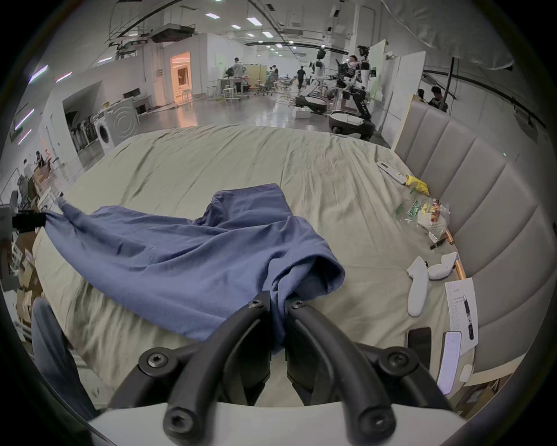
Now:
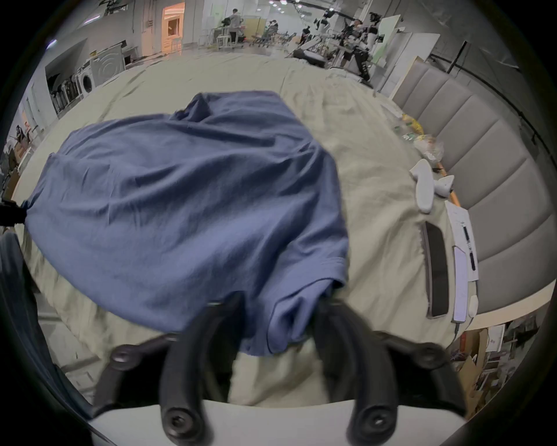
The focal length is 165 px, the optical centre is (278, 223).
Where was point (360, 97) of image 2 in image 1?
[361, 171]
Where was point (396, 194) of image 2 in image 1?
[382, 313]
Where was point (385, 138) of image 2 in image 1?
[384, 235]
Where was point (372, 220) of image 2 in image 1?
hidden
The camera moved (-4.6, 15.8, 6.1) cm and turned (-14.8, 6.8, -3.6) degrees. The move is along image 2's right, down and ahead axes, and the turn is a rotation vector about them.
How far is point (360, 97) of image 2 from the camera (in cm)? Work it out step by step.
In image 1: (361, 171)
Lens distortion: too large to triangulate
Depth ≈ 44.2 cm
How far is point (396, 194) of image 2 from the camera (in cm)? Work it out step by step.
In image 1: (382, 313)
Lens distortion: too large to triangulate
Depth ≈ 23.1 cm
